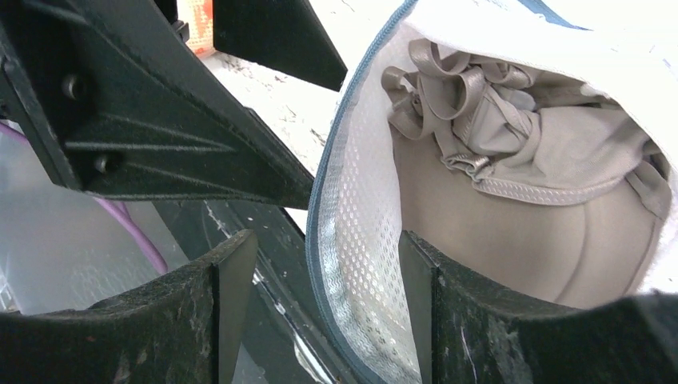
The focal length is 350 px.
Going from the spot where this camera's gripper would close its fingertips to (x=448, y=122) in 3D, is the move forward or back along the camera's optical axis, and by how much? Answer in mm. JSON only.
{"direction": "forward", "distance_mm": 34}

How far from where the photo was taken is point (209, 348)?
0.313 ft

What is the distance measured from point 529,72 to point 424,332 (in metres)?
0.127

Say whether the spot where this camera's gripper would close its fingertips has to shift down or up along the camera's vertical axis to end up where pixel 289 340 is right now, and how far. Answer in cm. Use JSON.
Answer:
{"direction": "down", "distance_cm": 11.0}

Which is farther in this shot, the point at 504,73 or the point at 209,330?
the point at 504,73

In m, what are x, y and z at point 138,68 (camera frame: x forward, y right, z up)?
(0.092, -0.055, 0.034)

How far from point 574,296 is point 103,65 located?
228 mm

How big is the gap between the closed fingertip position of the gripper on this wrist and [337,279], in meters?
0.018

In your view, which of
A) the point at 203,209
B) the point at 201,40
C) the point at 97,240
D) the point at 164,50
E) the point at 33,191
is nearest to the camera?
the point at 164,50

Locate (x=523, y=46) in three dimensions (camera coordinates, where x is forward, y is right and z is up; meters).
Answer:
(0.142, 0.075, 0.061)

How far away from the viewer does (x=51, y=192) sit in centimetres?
49.0

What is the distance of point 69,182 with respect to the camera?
0.111 metres

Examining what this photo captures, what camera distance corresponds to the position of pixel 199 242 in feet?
1.144

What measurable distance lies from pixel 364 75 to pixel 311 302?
22.2 centimetres

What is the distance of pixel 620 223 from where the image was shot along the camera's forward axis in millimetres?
174

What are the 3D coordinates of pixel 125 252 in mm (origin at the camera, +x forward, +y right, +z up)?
(411, -258, -69)

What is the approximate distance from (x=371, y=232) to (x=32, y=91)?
12.3cm

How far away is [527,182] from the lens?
0.588 ft

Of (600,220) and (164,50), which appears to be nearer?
(164,50)

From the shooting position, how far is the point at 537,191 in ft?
0.580

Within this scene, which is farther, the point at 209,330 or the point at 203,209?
the point at 203,209

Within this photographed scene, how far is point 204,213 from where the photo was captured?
13.51 inches

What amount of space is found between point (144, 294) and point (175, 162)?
5.3cm

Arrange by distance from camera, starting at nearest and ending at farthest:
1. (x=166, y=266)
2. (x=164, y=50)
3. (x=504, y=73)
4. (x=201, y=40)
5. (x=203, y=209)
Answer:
(x=164, y=50) → (x=504, y=73) → (x=201, y=40) → (x=203, y=209) → (x=166, y=266)

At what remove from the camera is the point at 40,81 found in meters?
0.087

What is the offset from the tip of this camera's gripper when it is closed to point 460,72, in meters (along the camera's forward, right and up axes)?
(0.011, 0.062, 0.075)

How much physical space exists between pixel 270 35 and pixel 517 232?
17.0 cm
